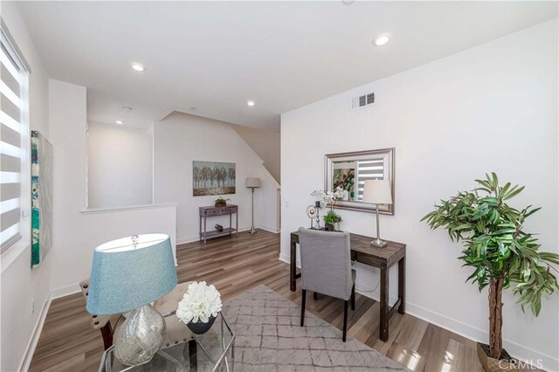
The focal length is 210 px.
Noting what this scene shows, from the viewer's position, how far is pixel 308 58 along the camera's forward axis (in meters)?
2.07

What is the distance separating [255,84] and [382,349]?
120 inches

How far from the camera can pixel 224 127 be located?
5.47 meters

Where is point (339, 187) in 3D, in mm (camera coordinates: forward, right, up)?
(2900, 827, -18)

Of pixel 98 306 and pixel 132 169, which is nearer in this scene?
pixel 98 306

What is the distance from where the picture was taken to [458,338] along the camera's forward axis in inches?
77.0

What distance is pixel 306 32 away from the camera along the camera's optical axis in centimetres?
171

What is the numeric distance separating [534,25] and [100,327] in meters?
3.94

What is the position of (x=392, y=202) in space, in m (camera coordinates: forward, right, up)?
(2.39, 1.29, -0.18)

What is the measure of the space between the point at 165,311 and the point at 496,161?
3090mm

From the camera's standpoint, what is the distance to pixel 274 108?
3463 mm

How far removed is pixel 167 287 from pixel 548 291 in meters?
2.47

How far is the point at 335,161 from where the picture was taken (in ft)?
9.66

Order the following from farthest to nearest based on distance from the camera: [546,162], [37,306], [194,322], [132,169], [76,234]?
[132,169], [76,234], [37,306], [546,162], [194,322]

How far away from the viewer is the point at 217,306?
1.26m

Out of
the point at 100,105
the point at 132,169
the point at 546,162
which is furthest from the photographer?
the point at 132,169

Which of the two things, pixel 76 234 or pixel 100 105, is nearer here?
pixel 76 234

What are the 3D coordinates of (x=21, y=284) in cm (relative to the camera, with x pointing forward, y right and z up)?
(162, -199, -76)

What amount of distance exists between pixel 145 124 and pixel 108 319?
14.3 ft

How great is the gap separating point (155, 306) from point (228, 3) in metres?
2.45

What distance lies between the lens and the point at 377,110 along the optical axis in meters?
2.54

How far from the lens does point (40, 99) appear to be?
218 centimetres

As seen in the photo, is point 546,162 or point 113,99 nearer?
point 546,162
